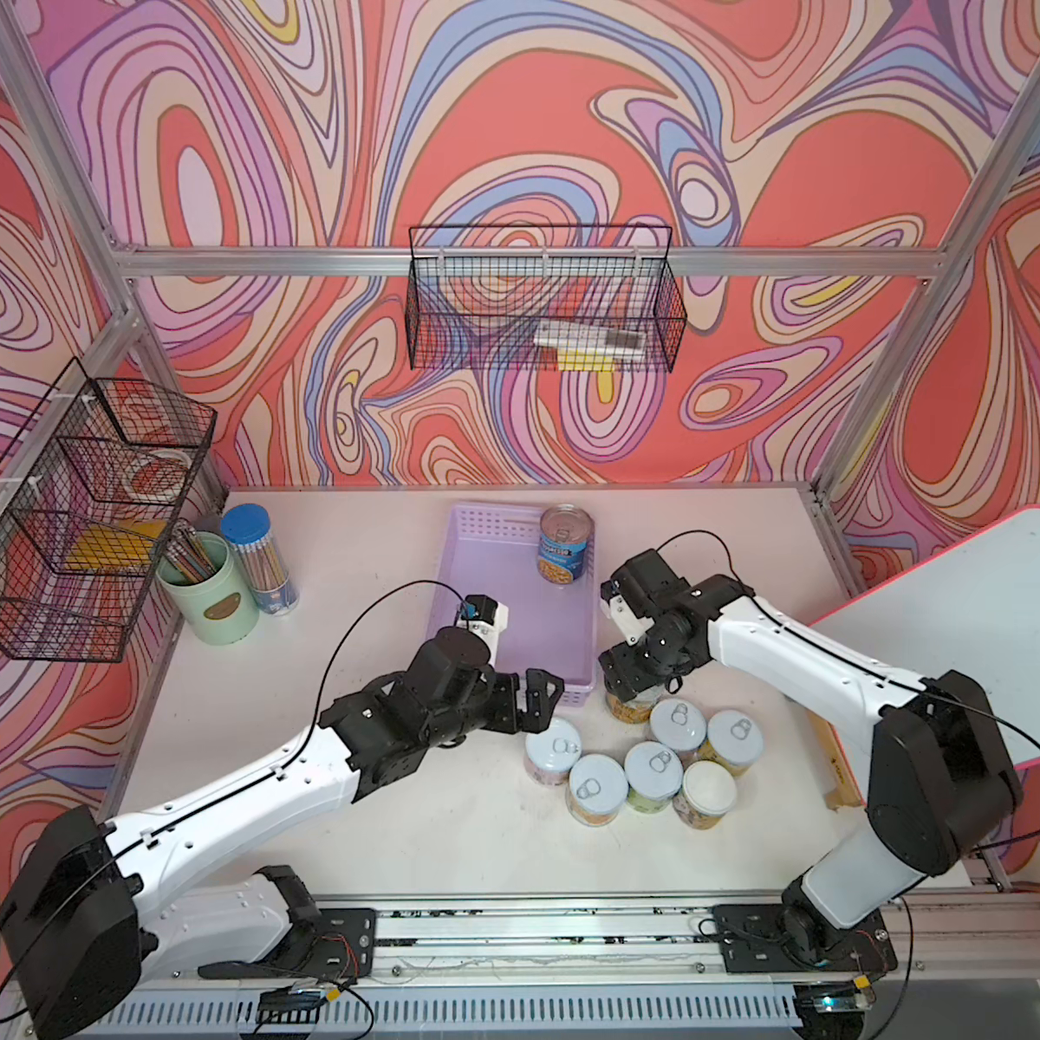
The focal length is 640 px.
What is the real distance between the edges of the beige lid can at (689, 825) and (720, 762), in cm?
8.9
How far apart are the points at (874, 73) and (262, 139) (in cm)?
75.1
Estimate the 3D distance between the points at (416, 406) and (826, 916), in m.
0.91
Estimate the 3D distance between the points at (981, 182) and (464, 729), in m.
0.96
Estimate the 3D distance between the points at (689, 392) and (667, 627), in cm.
61.1
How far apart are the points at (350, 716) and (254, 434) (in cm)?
76.4
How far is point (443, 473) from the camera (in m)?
1.25
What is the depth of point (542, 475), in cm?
125.1
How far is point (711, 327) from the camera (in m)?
1.02
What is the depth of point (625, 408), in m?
1.14
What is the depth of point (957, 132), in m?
0.81
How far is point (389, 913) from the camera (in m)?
0.79
